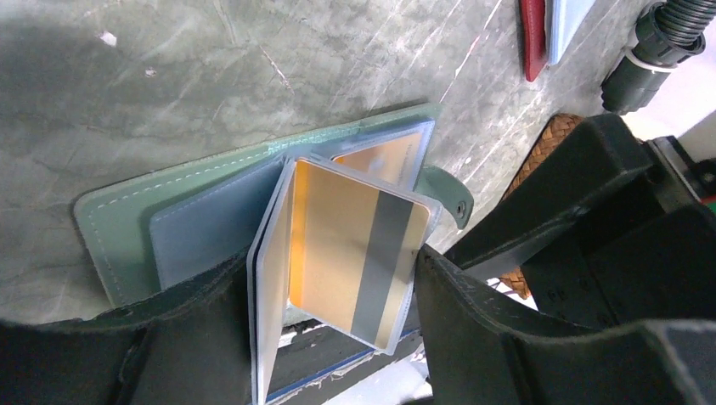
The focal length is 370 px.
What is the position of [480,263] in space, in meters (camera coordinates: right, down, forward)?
(0.047, 0.024, 0.142)

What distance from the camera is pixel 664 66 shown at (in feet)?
1.282

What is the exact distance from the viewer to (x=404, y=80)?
0.537 feet

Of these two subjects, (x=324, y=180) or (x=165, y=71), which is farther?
(x=324, y=180)

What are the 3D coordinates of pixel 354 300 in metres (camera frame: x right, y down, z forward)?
(-0.002, 0.044, 0.163)

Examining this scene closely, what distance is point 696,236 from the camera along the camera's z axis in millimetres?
97

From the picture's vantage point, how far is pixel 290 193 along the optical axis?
138 millimetres

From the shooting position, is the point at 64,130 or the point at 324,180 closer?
the point at 64,130

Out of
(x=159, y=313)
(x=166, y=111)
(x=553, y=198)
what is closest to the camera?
(x=159, y=313)

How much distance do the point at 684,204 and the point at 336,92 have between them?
0.379ft

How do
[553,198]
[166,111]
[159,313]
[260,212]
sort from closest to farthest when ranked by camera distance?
[159,313]
[166,111]
[553,198]
[260,212]

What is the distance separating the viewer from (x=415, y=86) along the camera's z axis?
0.173 m

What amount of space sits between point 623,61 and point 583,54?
0.443 ft

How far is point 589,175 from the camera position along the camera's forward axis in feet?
0.365

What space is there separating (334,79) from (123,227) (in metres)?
0.085

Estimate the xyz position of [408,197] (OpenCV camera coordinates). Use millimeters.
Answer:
(18, -2, 128)

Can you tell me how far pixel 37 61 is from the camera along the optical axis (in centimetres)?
7.5

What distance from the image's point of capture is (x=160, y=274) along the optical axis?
0.128 m

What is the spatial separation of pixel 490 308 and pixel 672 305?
70 mm

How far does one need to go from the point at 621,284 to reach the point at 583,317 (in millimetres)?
30

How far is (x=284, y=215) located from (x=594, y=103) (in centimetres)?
48.1

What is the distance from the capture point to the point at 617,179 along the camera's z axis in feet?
0.346

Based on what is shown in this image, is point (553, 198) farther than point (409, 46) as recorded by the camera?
No
